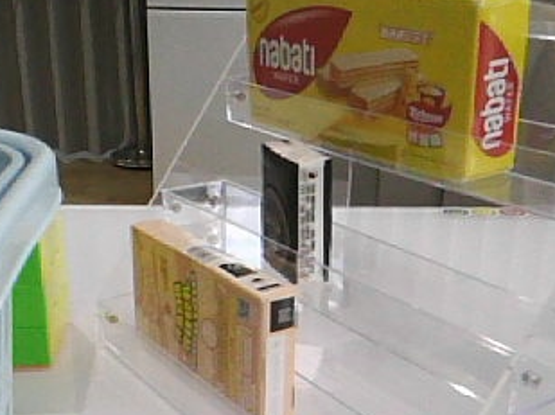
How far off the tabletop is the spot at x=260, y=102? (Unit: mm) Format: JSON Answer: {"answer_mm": 160}
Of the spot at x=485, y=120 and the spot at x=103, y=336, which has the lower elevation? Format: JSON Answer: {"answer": "spot at x=103, y=336"}
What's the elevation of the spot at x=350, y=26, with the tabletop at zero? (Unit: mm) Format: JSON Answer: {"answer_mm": 215}
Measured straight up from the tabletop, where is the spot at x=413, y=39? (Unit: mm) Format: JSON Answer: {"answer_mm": 213}
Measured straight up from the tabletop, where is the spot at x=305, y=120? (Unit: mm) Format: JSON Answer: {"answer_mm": 156}
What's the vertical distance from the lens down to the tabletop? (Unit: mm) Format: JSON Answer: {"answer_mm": 269}
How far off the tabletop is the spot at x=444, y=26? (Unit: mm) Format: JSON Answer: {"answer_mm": 221}
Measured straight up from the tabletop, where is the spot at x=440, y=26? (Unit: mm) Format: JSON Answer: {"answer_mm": 221}
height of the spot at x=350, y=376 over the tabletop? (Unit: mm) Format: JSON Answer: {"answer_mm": 0}
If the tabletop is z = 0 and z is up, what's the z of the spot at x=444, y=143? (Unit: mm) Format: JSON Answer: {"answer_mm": 164}
